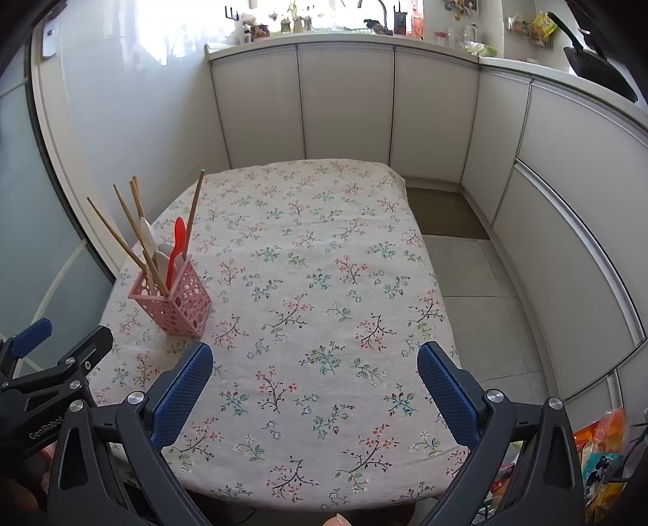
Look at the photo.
When the surface at column 197, row 330 and the surface at column 373, row 94 are compared by distance to the camera, the closer is the surface at column 197, row 330.
The image puts the surface at column 191, row 395 at a depth of 0.083 m.
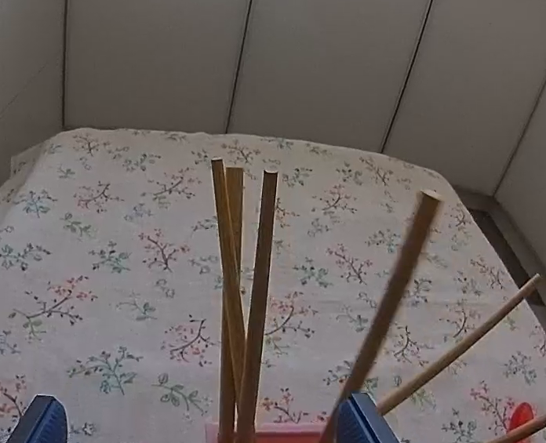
When the surface at column 183, row 184 and the surface at column 498, row 375 are compared by distance to the camera, the closer is the surface at column 498, row 375.
The image puts the surface at column 322, row 184 at a depth of 0.636 m.
